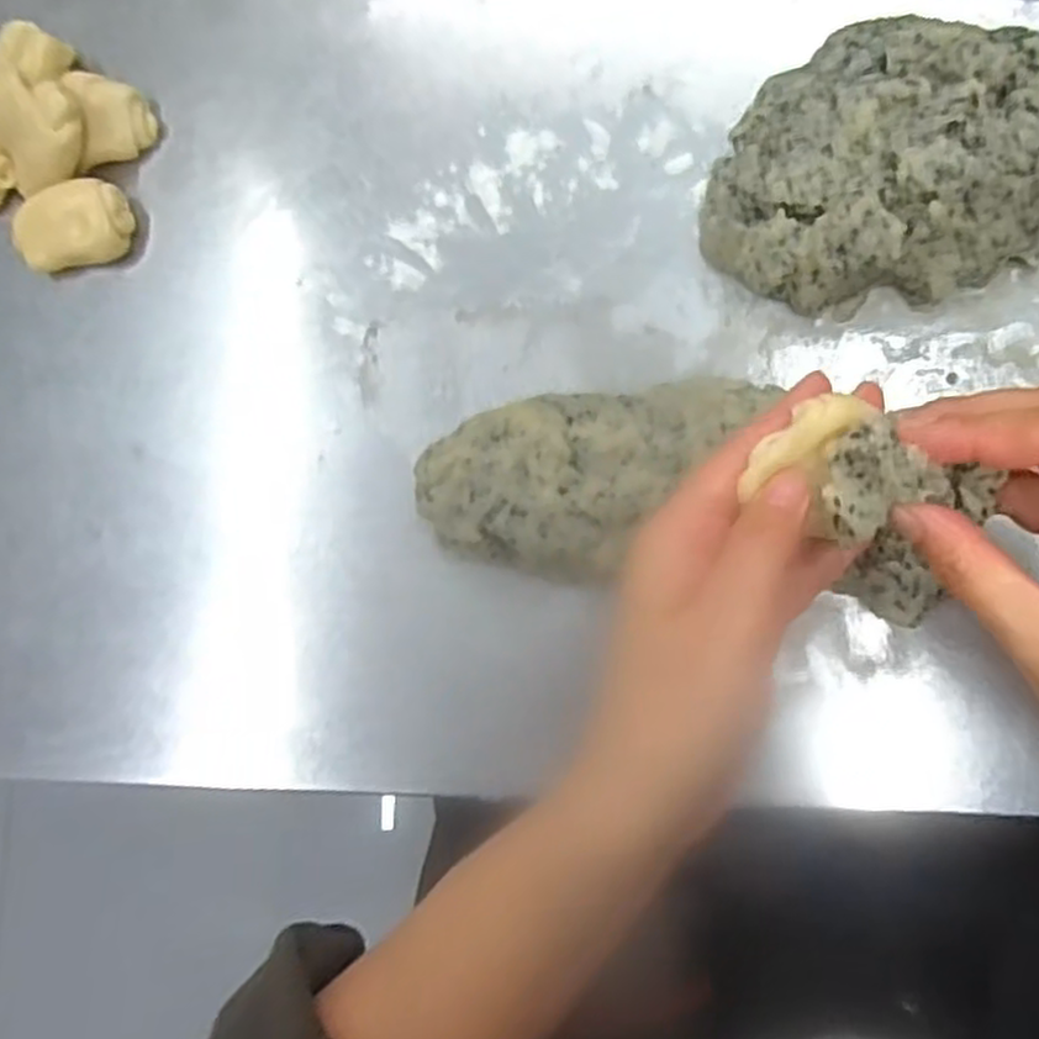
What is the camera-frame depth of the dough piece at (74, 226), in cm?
36.5
